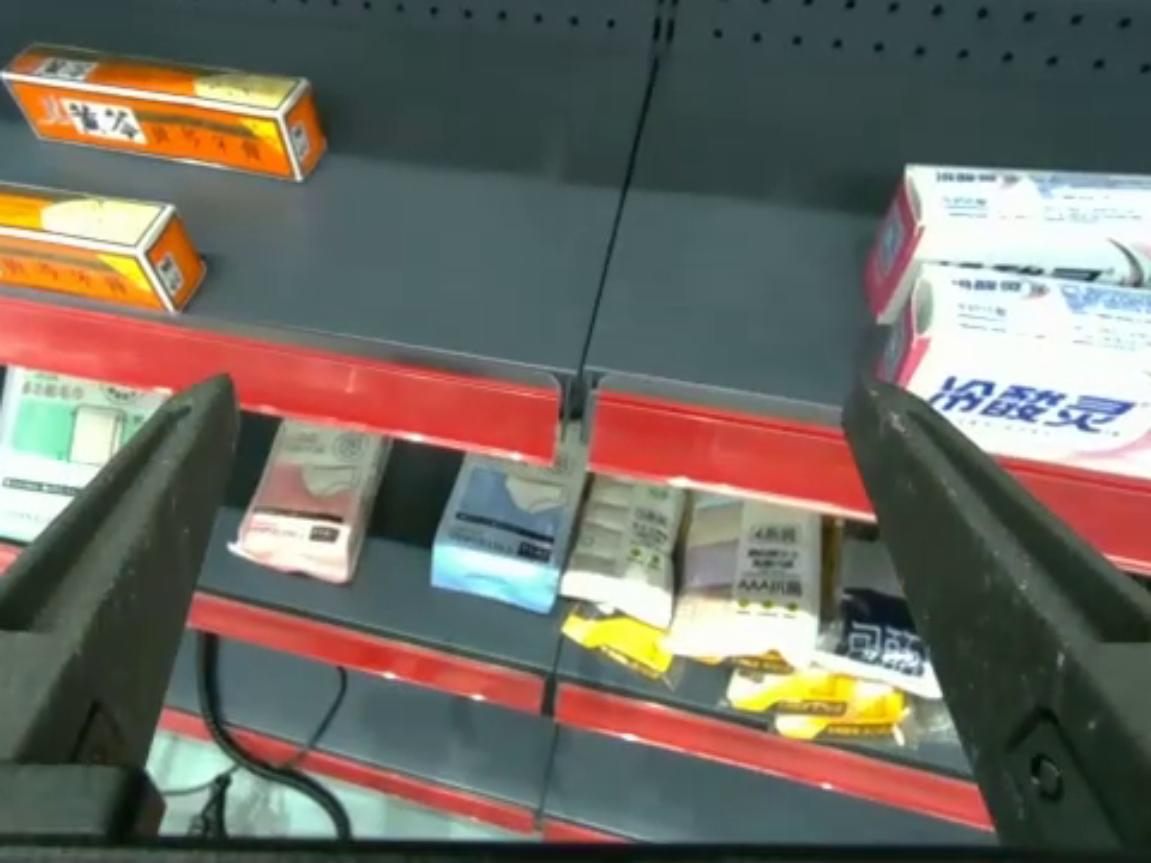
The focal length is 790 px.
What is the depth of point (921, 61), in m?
0.485
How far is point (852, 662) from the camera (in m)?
0.606
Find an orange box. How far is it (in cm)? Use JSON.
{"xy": [205, 116], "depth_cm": 44.1}
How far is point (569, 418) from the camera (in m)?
0.365
